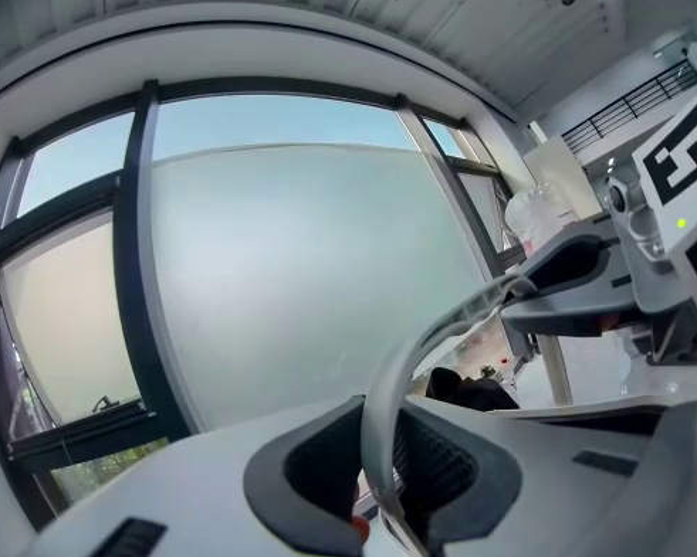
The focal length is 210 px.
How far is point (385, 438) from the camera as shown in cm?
7.0

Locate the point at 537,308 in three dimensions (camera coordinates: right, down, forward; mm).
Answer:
(130, 19, 115)

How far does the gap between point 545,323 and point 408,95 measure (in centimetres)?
204.4

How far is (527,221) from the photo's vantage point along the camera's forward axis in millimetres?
689

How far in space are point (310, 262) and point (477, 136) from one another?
2.218 m

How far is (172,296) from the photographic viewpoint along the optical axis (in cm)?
60.9

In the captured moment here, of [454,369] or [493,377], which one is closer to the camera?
[493,377]

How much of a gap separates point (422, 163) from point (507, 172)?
1095 mm

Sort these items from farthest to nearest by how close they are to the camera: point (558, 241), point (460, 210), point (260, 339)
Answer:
point (460, 210), point (260, 339), point (558, 241)

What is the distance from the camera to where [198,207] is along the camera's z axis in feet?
2.353

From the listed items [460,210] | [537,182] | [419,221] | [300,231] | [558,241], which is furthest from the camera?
[537,182]

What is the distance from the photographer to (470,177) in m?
1.506

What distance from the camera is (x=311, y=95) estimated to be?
1.143 metres

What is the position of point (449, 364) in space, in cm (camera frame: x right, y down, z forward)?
(51.1, 44.4, 97.2)

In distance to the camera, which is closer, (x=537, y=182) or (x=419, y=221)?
(x=419, y=221)

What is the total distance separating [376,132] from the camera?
50.40 inches

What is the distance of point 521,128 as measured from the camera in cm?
217.4

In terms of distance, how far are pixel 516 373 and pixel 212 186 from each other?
6.011 ft

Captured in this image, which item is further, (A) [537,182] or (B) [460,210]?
(A) [537,182]

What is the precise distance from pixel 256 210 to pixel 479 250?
4.185 feet

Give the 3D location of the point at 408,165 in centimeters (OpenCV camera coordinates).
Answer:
(36.5, -73.0, 125.1)

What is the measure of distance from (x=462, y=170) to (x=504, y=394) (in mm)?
1566

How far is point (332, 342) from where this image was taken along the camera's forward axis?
2.505 ft
